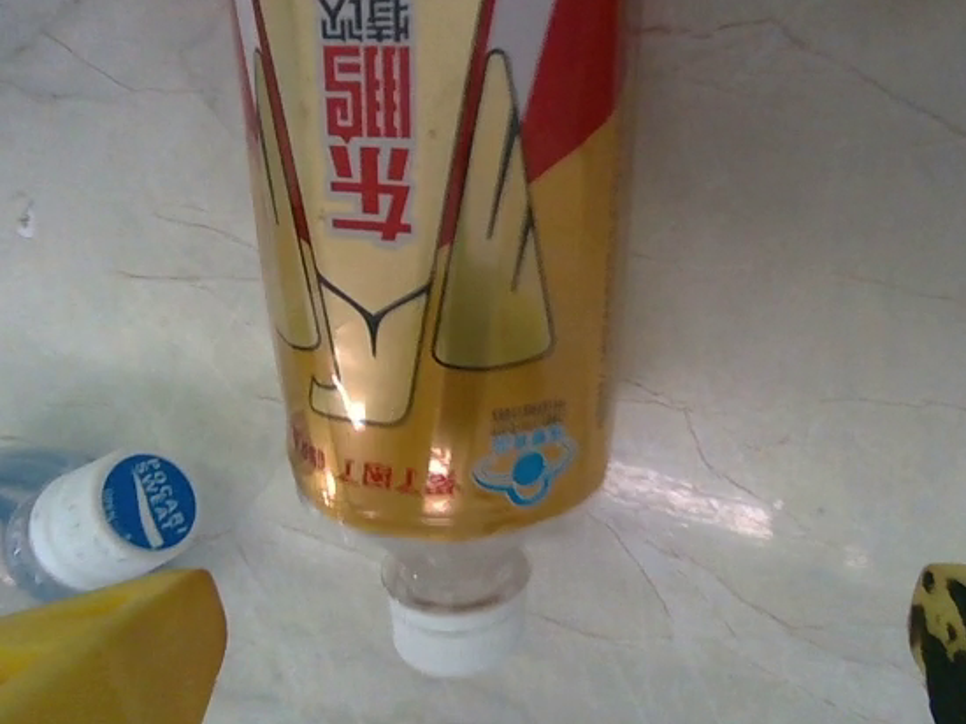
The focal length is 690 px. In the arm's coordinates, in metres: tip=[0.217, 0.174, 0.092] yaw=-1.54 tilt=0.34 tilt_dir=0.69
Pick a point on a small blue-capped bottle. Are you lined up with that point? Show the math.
Small blue-capped bottle: at (97, 526)
Where the gripper would land: (607, 490)
Error right in the picture ~ -0.116 m
Error up in the picture ~ -0.016 m
Picture right, in the arm's axes = (cos(yaw), sin(yaw)) = (cos(-1.54), sin(-1.54)) = (0.031, -1.000)
Picture up, in the arm's axes = (-sin(yaw), cos(yaw)) = (1.000, 0.031)
Move = error right * picture right + error up * picture up = -0.116 * (0.031, -1.000) + (-0.016) * (1.000, 0.031) = (-0.020, 0.116) m
Target = tip + move = (0.217, 0.174) + (-0.020, 0.116) = (0.197, 0.290) m
Length of the move = sqrt((-0.020)**2 + 0.116**2) = 0.118 m
Lined up (within 0.02 m)? 0.118 >= 0.02, so no
